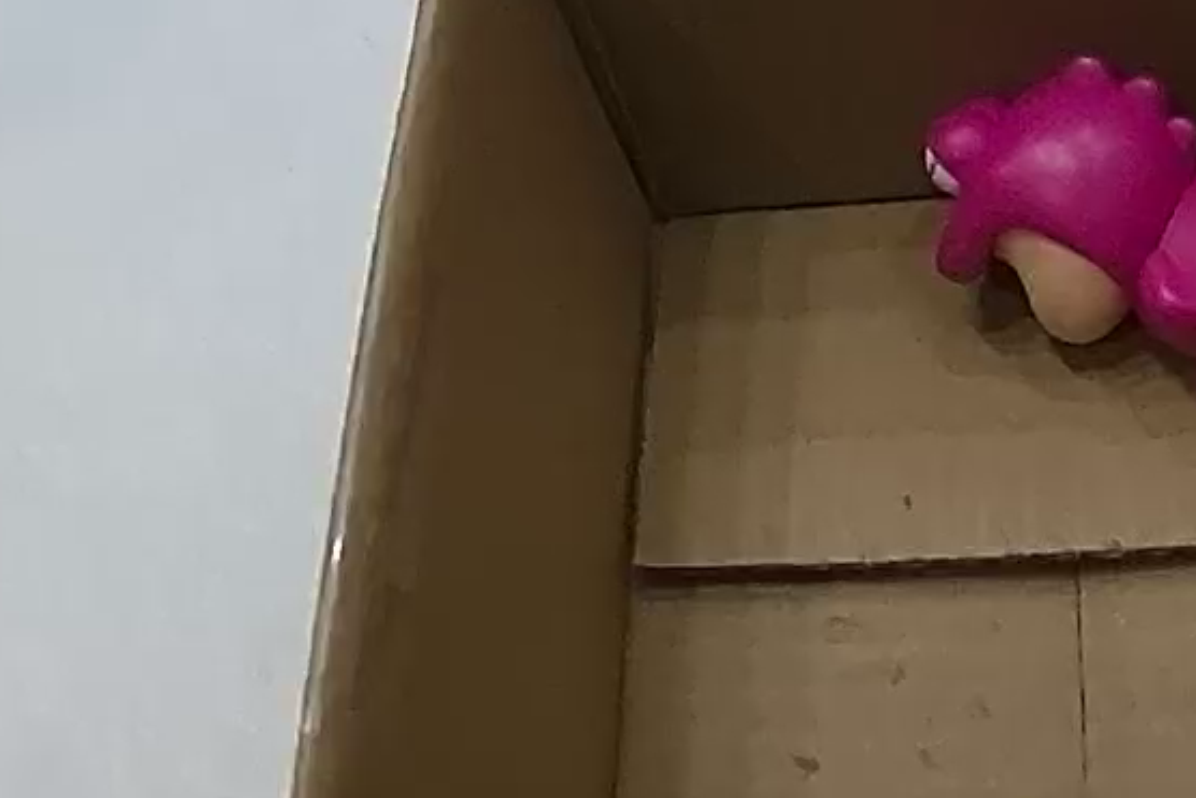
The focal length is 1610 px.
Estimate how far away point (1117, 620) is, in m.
0.23
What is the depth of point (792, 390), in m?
0.26
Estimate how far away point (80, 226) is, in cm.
34.6
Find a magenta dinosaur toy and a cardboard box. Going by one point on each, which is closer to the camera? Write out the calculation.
Magenta dinosaur toy: pixel (1080, 188), depth ≈ 22.1 cm
Cardboard box: pixel (745, 556), depth ≈ 24.6 cm
Comparison: 22.1 < 24.6
Closer: magenta dinosaur toy
